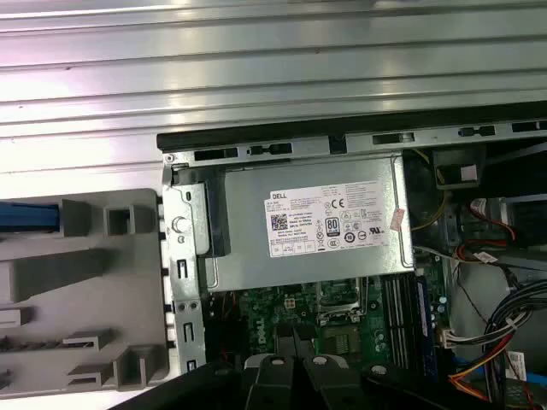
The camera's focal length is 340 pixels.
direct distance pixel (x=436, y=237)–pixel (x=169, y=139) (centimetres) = 29.8
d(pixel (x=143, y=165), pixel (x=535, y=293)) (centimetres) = 40.9
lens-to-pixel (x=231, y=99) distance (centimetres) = 38.4
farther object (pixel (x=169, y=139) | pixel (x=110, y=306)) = pixel (x=110, y=306)
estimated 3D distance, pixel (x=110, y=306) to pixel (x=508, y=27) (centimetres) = 55.4
